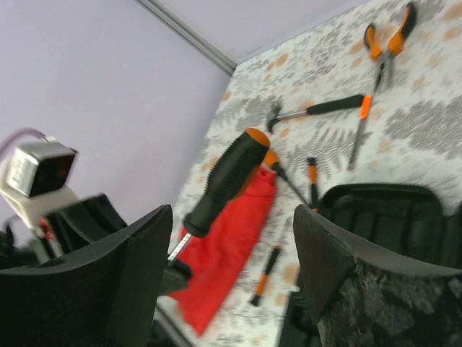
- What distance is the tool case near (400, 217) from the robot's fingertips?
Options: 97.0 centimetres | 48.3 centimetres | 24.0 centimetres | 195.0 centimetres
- 24.0 centimetres
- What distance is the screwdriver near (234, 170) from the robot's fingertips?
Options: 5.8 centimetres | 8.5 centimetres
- 5.8 centimetres
